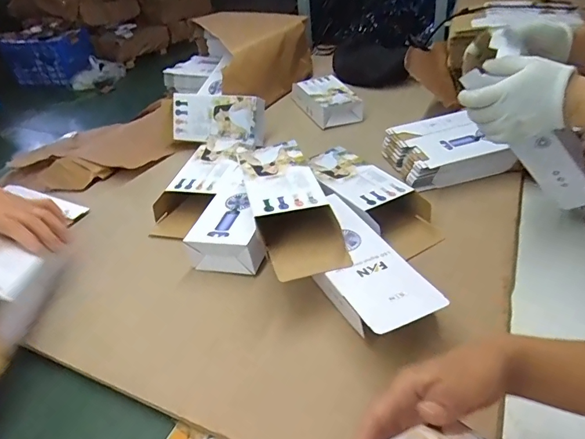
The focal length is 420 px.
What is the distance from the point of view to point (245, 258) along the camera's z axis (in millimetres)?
574

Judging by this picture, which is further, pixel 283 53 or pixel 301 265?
pixel 283 53

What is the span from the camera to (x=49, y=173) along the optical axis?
849mm

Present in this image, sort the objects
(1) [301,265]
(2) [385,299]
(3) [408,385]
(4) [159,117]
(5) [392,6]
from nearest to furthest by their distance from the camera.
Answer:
(3) [408,385], (2) [385,299], (1) [301,265], (4) [159,117], (5) [392,6]

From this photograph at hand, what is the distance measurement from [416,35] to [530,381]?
129.8cm

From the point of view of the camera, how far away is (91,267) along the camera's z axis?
58.9 cm

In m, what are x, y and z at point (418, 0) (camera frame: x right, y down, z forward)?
(0.463, -0.803, 1.551)

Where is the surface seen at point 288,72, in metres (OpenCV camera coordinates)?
(-0.010, -0.389, 1.118)

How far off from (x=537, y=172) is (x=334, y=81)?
56.9 centimetres

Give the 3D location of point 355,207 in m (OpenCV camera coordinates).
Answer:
(0.091, -0.017, 0.610)

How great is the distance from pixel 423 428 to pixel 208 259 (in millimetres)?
395

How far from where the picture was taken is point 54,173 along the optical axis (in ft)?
2.767

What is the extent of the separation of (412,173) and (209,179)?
1.116ft

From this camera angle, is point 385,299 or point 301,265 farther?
point 301,265

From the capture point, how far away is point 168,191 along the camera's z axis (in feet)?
2.283

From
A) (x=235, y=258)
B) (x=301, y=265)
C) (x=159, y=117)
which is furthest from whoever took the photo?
(x=159, y=117)

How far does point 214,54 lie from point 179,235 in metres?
0.708

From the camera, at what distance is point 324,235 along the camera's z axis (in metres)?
0.532

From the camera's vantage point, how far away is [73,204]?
2.503ft

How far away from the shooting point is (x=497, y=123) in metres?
0.518

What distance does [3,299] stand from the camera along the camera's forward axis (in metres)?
0.454

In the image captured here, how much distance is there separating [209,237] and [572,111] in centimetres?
47.7

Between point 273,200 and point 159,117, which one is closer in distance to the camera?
point 273,200
